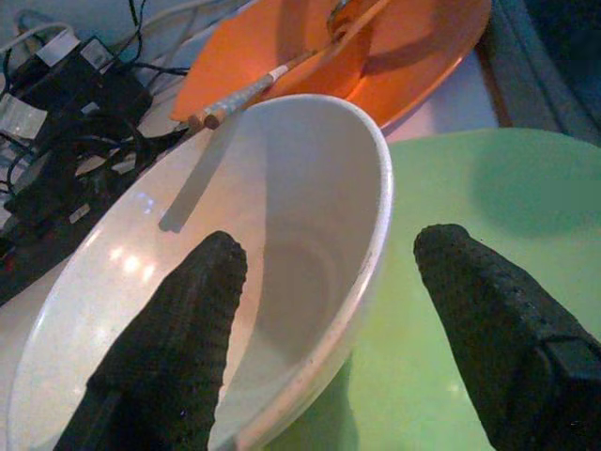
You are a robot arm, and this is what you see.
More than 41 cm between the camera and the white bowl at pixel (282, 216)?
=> no
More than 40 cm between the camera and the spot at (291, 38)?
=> no
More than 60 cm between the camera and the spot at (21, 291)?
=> no
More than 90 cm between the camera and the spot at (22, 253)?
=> no
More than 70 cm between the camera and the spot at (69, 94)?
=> no
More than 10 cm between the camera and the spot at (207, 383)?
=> no
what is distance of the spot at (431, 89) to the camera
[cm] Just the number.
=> 22.7
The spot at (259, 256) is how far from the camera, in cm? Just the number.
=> 18.8
